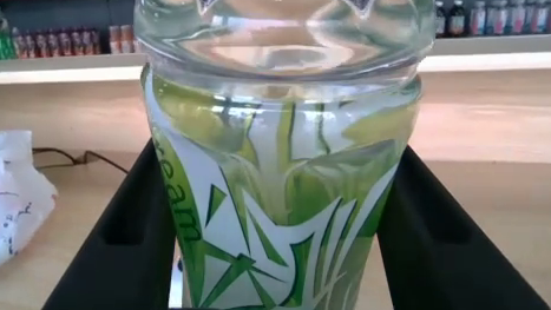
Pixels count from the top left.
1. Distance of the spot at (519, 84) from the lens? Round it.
about 54 cm
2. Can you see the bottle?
yes
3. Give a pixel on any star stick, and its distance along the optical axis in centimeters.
I can't spot any star stick.
